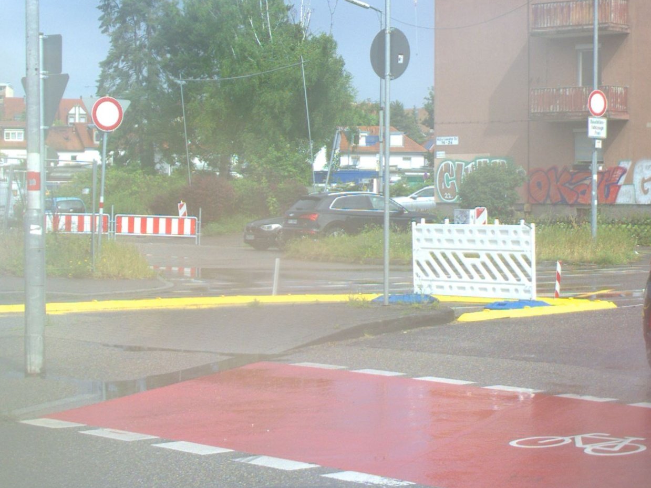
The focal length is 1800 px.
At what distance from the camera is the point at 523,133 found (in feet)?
204

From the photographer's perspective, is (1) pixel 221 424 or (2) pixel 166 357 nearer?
(1) pixel 221 424

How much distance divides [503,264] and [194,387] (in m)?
10.0

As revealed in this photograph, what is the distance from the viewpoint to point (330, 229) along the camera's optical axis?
46827 mm

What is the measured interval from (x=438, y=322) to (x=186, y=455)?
9.40 metres

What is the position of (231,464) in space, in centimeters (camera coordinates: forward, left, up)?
(994, 52, -121)

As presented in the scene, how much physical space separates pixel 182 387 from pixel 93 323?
5.57 metres

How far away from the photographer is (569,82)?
199 ft

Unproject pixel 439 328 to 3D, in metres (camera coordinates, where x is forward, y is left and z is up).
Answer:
(19.34, -1.23, -0.90)

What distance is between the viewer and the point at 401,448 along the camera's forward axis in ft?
34.8

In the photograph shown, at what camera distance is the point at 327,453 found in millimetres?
10514

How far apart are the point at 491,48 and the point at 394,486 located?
54.4 metres

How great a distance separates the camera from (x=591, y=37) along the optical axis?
60082 mm

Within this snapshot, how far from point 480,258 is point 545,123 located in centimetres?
3844

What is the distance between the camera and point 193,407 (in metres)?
12.5

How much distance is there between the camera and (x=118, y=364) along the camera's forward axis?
50.3 ft

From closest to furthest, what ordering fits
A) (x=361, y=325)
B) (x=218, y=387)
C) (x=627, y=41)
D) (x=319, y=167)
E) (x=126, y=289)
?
1. (x=218, y=387)
2. (x=361, y=325)
3. (x=126, y=289)
4. (x=627, y=41)
5. (x=319, y=167)

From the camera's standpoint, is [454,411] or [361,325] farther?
[361,325]

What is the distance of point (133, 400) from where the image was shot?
42.0ft

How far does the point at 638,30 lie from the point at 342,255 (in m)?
20.4

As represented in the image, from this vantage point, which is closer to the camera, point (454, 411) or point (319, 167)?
point (454, 411)

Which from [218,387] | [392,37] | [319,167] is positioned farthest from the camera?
[319,167]

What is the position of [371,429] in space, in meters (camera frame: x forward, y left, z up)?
(11.33, -0.29, -1.16)
